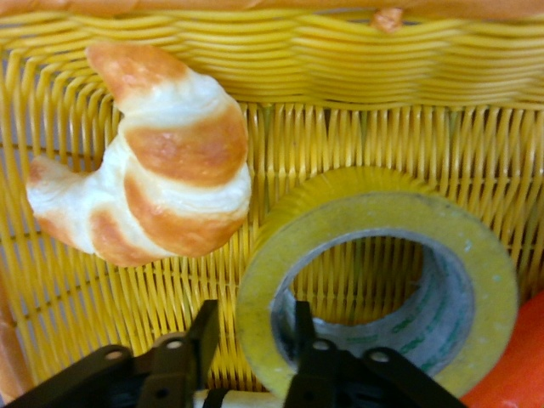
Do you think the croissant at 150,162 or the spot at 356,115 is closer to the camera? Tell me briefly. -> The closer one is the croissant at 150,162.
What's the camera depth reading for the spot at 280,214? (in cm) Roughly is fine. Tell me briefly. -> Looks like 14 cm.
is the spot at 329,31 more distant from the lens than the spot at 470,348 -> No.
